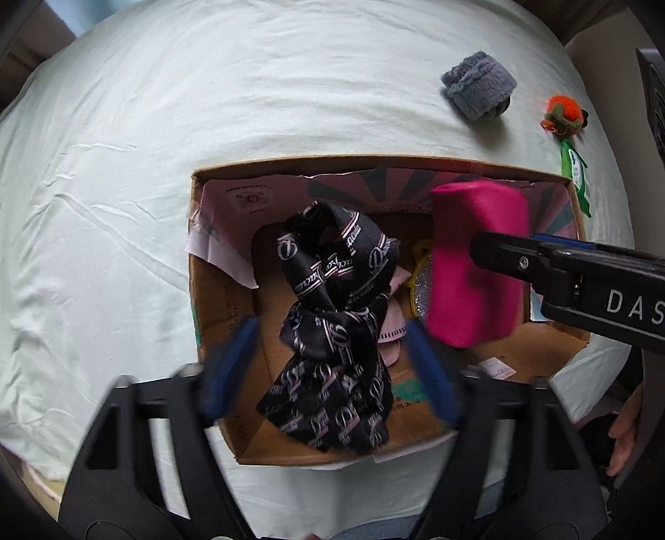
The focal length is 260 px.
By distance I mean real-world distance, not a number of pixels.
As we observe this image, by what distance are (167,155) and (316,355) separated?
0.255 m

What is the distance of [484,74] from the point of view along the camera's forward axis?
19.2cm

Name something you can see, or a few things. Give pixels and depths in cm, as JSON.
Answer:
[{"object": "black scarf", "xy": [336, 332], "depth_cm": 11.5}]

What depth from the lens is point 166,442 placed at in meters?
0.184

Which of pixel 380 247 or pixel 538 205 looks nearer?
pixel 380 247

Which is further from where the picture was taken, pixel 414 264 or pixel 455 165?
pixel 414 264

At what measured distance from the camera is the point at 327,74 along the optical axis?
0.802 ft

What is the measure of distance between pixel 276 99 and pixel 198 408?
281 millimetres

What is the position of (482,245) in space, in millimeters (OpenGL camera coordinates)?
(78, 7, -115)

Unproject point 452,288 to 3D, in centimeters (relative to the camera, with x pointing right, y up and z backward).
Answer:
(7.8, -1.9, -15.2)

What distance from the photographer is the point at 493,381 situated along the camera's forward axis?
0.066 metres

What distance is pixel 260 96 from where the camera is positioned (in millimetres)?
235

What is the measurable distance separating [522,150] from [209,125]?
0.400 meters

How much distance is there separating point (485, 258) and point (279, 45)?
0.333 m

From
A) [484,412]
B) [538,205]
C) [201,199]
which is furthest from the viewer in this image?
[538,205]

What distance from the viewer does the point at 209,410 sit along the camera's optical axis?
6.2cm

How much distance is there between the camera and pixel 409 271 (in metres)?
0.216

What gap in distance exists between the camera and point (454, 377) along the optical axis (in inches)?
2.84
